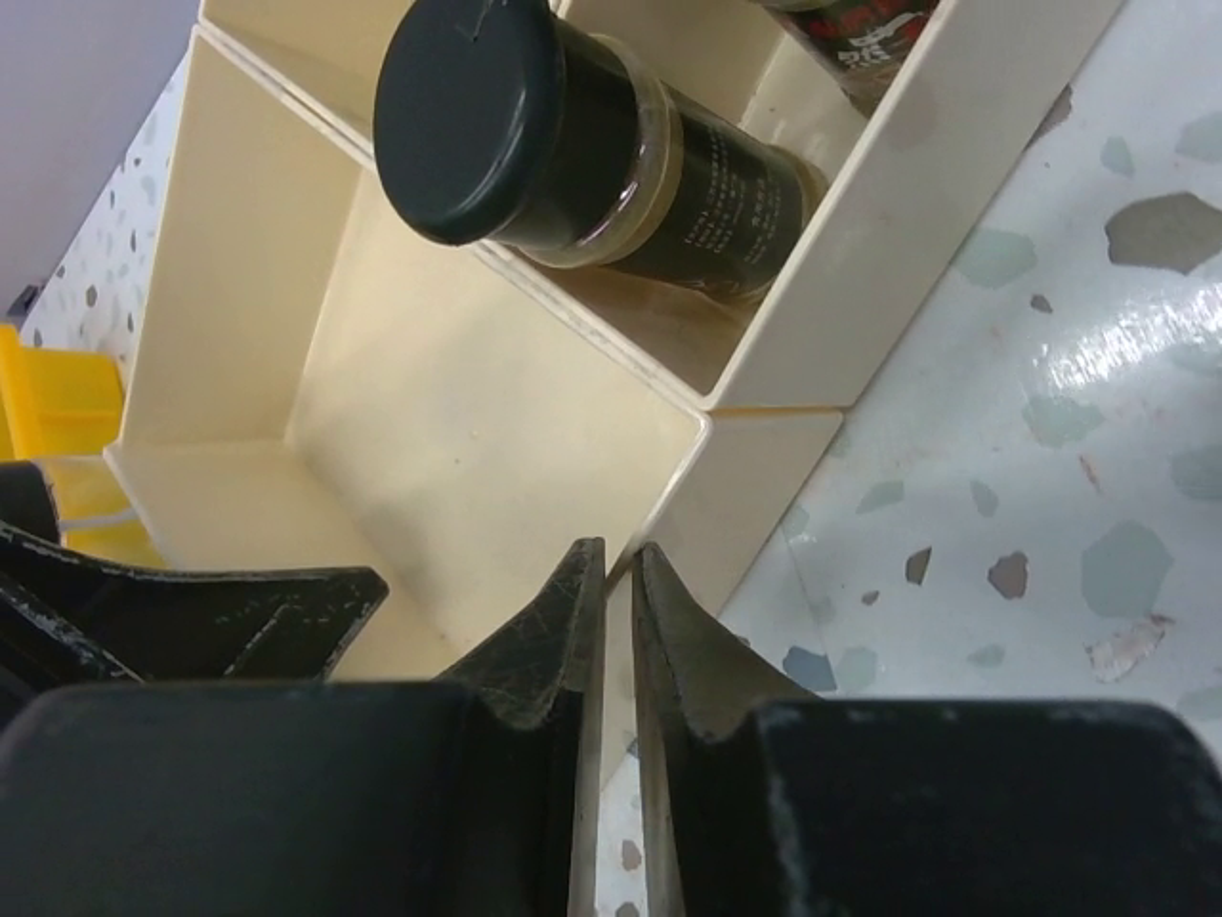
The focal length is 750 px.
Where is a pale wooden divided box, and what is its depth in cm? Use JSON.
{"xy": [358, 392], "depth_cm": 31.5}
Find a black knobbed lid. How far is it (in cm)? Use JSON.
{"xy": [503, 109], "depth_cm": 10.6}
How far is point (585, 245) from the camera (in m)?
0.13
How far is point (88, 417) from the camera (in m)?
0.44
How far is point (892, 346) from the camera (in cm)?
18.5
